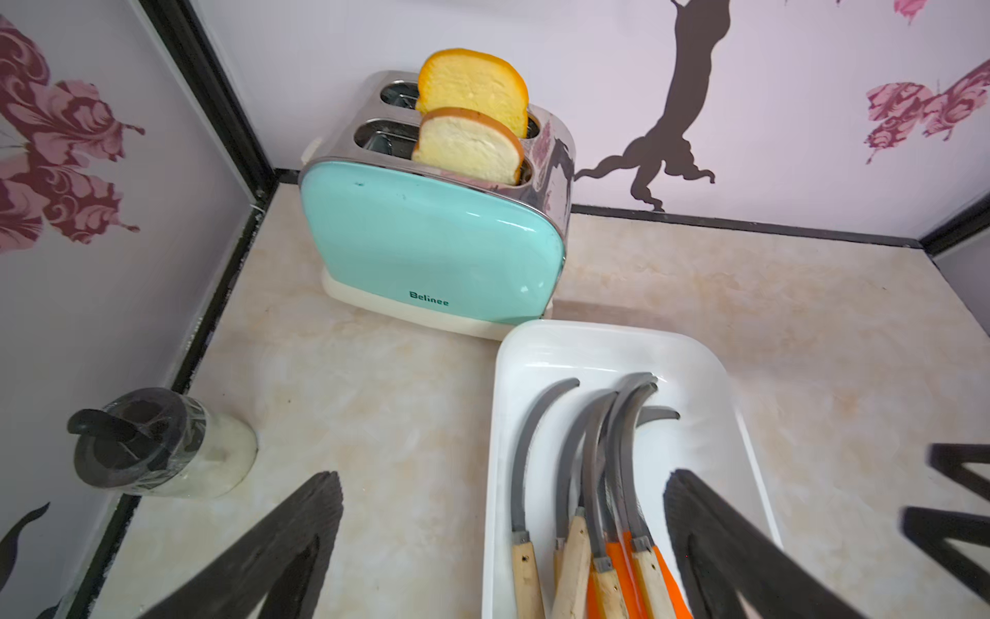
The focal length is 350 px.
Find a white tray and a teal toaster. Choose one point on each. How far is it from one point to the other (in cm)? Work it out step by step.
White tray: at (548, 351), depth ≈ 38.6 cm
Teal toaster: at (441, 248), depth ≈ 29.9 cm
Gap across the image ≈ 14.2 cm
Depth gap = 38.6 − 29.9 = 8.7 cm
Distance = √(gap across the image² + depth gap²) = √(14.2² + 8.7²) = 16.7 cm
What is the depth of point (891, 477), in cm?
40.6
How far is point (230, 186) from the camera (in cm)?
46.9
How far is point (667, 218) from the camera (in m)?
0.59
